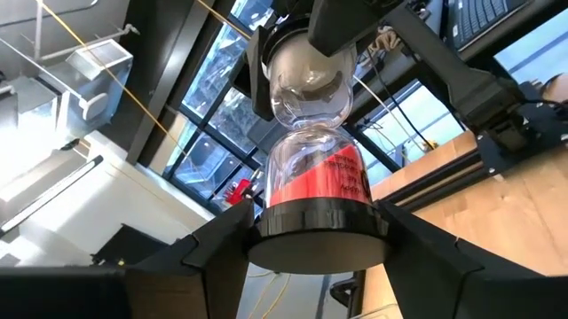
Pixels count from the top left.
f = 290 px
Quick check: how far is the spot at pixel (90, 97) from the spot at pixel (337, 55)? Answer in meters. Digits only. -> 3.67
What's the as-the-crow-flies distance from the spot at pixel (26, 159) to the spot at pixel (7, 82)? Answer in meters. Digits only. -> 1.11
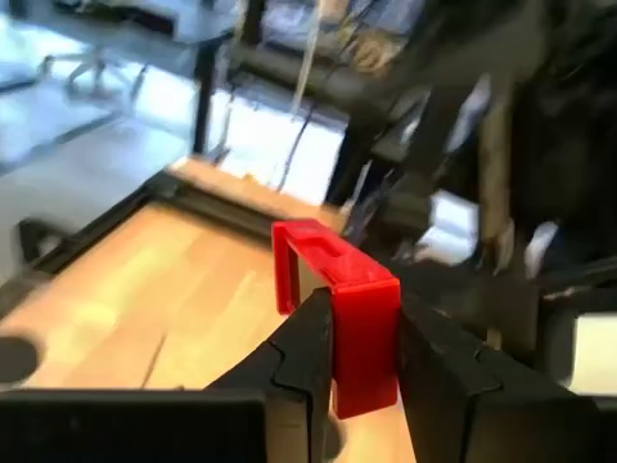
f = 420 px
Quick check: how far is the spot at pixel (172, 99) from the spot at pixel (22, 93)? Answer in meters. Digits only. -> 0.95
What's the as-the-crow-flies distance from the spot at pixel (268, 166) to the spot at pixel (304, 90)? Answer in meters. Digits only. -> 1.66
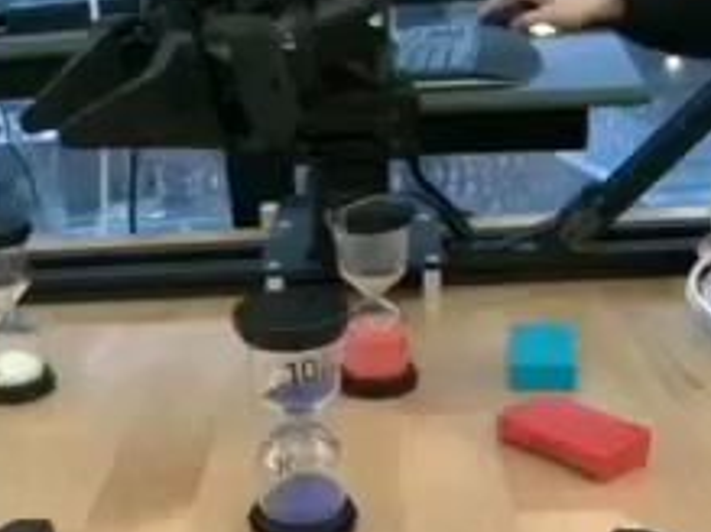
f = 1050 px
Quick check: how far is the spot at pixel (89, 14) from the spot at pixel (657, 313)? Answer in meters. Digits only. -> 0.81
What's the as-the-crow-flies distance from the spot at pixel (121, 131) to the spot at pixel (693, 501)? Answer in meters. Digits only. -> 0.31
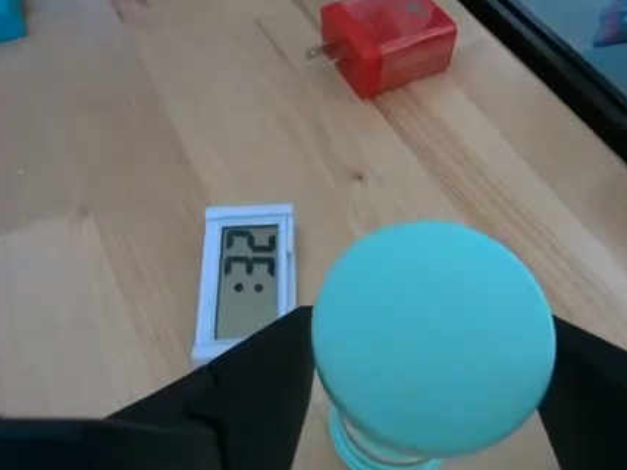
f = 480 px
Quick check: how far is the spot at pixel (0, 341) from the spot at pixel (345, 113)? Answer in meters. Digits only. -> 0.17
What's the as-the-crow-flies distance from the spot at pixel (455, 140) to the spot at pixel (516, 193)? Answer in meters. Digits only. -> 0.04
